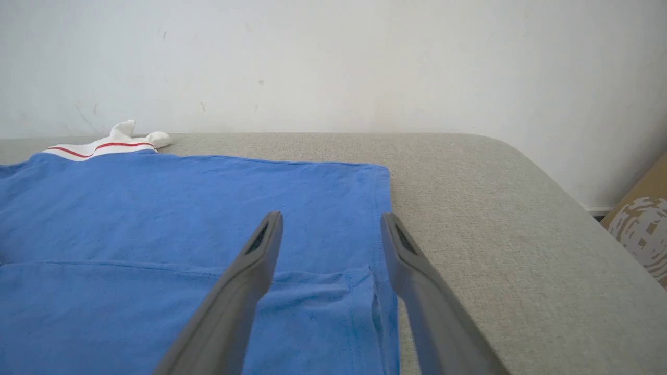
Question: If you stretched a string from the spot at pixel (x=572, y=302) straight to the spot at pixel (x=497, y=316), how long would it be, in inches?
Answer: 2.7 in

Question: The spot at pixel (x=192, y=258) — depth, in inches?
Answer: 8.1 in

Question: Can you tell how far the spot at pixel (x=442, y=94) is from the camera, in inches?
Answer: 19.5 in

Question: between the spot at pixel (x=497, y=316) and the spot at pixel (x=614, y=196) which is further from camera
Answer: The spot at pixel (x=614, y=196)

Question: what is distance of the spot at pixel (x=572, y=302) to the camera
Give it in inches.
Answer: 7.5 in

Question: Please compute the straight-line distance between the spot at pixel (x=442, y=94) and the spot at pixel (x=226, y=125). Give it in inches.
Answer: 17.3 in

